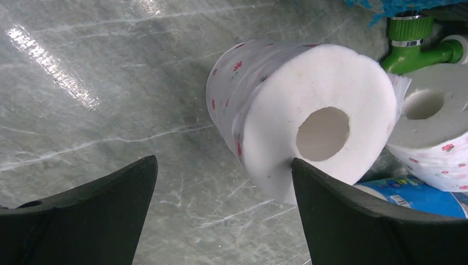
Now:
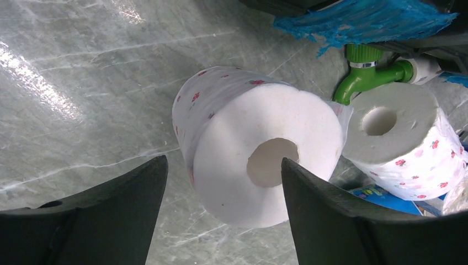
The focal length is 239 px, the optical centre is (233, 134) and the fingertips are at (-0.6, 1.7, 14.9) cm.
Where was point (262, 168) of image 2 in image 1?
[307, 142]
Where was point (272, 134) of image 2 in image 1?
[326, 102]
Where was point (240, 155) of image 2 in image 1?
[292, 123]
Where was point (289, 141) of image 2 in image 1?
[341, 111]
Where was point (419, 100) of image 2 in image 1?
out of view
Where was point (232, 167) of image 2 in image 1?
[282, 135]
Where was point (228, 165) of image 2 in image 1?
[279, 133]
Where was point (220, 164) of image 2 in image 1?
[271, 131]
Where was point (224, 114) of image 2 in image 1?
[280, 75]
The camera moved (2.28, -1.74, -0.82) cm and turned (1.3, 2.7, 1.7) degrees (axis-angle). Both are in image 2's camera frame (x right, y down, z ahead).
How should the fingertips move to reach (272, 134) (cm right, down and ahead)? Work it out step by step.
Same point in image 1: (326, 102)
Lens distortion: small
Corrected for the turn = (326, 102) rotated by (-1.3, -2.7, -1.7) degrees = (312, 105)
Parallax in x = 312 - 272 = 40 px
Pixels from centre = 312 - 233 = 79 px
Depth = (focal length * move right - pixels from centre * move ahead) / parallax = (239 * 2.28 - 79 * (-0.82)) / 40 = (544.92 - (-64.78)) / 40 = 609.7 / 40 = 15.2 cm
Right of the camera = (x - centre x) * depth / focal length = (272 - 233) * 15.2 / 239 = 2.5 cm
Down from the camera = (y - centre y) * depth / focal length = (134 - 134) * 15.2 / 239 = 0.0 cm
From the fingertips = (right, down, depth) - fingertips = (2.5, 0.0, 15.2) - (-0.6, 1.7, 14.9) = (3.1, -1.7, 0.3) cm
Between the fingers? no
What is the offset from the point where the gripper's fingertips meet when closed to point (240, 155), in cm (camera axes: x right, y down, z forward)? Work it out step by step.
Same point in image 1: (292, 123)
Lens distortion: small
Corrected for the turn = (292, 123) rotated by (-1.3, -2.7, -1.7) degrees = (280, 127)
Parallax in x = 280 - 240 = 40 px
Pixels from centre = 280 - 233 = 47 px
Depth = (focal length * move right - pixels from centre * move ahead) / parallax = (239 * 2.28 - 47 * (-0.82)) / 40 = (544.92 - (-38.54)) / 40 = 583.46 / 40 = 14.6 cm
Right of the camera = (x - centre x) * depth / focal length = (240 - 233) * 14.6 / 239 = 0.4 cm
Down from the camera = (y - centre y) * depth / focal length = (155 - 134) * 14.6 / 239 = 1.3 cm
From the fingertips = (right, down, depth) - fingertips = (0.4, 1.3, 14.6) - (-0.6, 1.7, 14.9) = (1.0, -0.4, -0.3) cm
Between the fingers? yes
